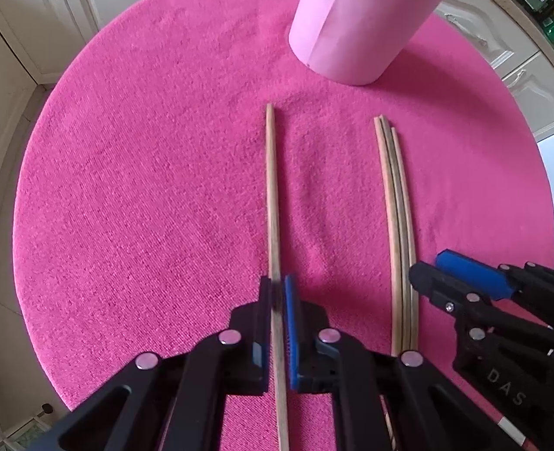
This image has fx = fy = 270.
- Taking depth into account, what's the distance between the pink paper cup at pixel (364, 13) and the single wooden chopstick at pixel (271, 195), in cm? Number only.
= 11.9
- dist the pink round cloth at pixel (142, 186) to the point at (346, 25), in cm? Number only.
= 15.0
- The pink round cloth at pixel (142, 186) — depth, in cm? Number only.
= 13.3
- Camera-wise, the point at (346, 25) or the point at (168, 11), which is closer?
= point at (346, 25)
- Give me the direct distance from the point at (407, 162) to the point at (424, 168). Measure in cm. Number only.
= 1.7
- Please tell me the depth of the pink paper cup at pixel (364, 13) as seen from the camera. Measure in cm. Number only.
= 10.8
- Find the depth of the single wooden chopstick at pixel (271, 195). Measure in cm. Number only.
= 14.4
